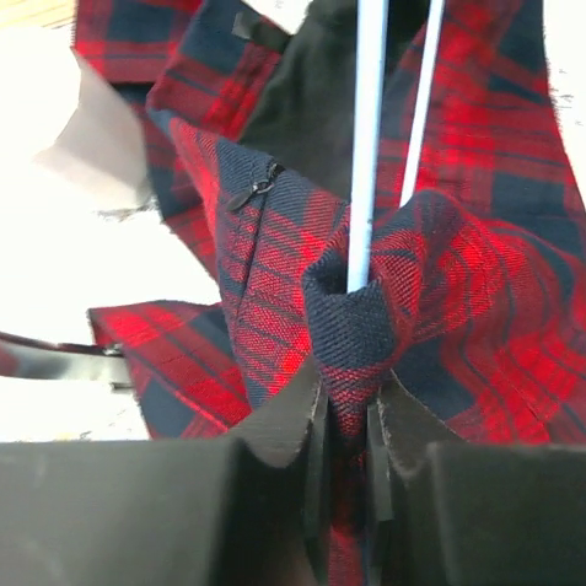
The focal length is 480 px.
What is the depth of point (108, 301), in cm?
36.1
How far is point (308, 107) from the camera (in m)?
0.32
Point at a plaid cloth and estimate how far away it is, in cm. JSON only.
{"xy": [473, 307], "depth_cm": 17.4}
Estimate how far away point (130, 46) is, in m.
0.33
